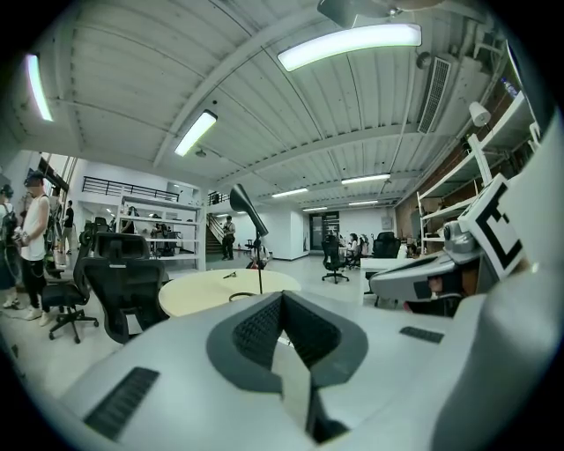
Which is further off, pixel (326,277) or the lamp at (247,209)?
pixel (326,277)
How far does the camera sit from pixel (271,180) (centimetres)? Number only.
418.4
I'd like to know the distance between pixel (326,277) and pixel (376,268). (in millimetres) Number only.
2342
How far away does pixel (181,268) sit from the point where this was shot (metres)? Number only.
3.305
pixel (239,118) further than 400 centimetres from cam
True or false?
False
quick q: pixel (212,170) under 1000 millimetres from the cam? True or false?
False
